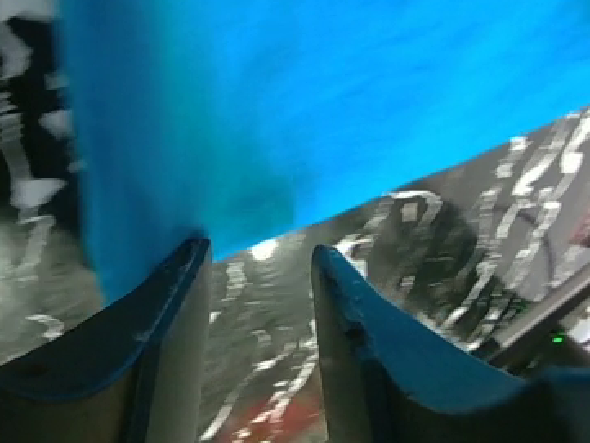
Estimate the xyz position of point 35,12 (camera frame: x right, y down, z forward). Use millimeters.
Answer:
(-41, -33, 96)

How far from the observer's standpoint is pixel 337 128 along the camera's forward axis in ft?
0.497

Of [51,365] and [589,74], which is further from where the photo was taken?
[589,74]

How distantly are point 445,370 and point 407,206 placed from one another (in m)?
0.159

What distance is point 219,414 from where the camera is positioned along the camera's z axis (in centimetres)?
24.3

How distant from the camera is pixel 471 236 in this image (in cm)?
30.6

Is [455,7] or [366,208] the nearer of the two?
[455,7]

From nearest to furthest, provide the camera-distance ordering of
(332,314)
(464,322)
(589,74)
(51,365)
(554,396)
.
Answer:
1. (554,396)
2. (51,365)
3. (332,314)
4. (589,74)
5. (464,322)

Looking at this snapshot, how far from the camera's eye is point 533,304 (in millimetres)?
514

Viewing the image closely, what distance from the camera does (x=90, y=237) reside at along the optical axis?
135mm

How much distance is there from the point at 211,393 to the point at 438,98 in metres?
0.127

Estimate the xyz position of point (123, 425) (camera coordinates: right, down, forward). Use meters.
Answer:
(-0.019, 0.022, 0.070)

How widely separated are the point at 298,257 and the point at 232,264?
2.9 cm

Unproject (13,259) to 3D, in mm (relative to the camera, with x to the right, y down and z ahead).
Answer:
(-57, 8, 127)

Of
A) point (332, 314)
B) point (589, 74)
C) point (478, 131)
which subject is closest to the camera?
point (332, 314)

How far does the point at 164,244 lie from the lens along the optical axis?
0.142 m

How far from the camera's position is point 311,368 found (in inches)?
10.83

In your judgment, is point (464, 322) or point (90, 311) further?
point (464, 322)

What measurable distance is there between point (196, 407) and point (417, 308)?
7.74 inches

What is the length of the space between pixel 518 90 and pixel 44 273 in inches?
5.66

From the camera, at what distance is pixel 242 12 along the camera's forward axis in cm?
11.6

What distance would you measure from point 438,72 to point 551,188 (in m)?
0.209

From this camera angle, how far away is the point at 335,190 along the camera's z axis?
0.551 ft
